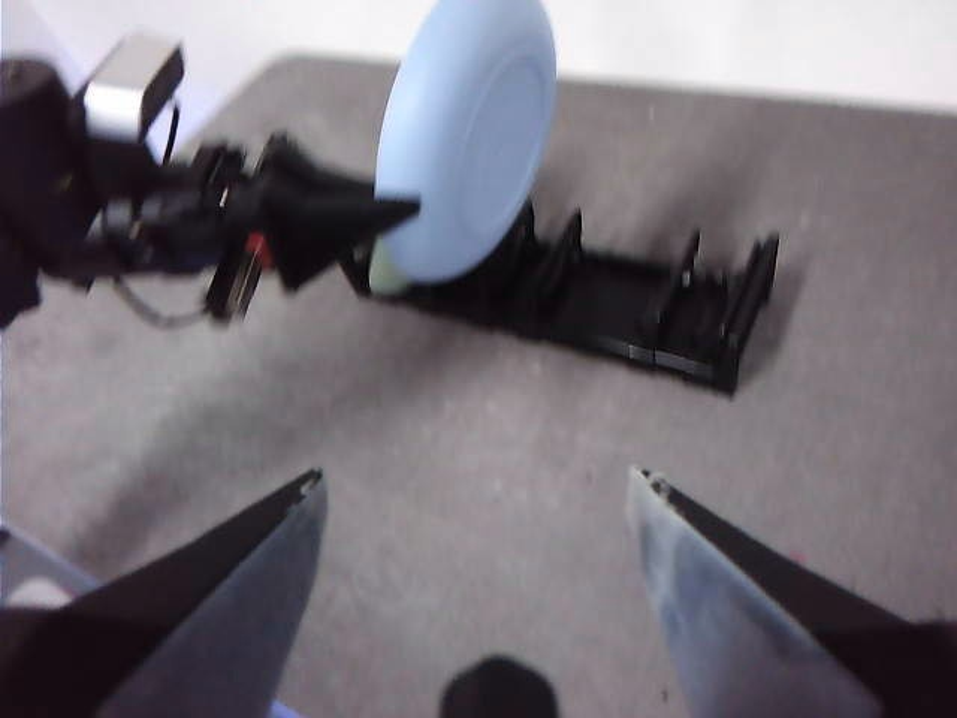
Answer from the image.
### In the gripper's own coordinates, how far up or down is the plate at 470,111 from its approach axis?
63 millimetres up

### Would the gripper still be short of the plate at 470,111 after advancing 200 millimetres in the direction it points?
Yep

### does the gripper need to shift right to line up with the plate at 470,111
Nope

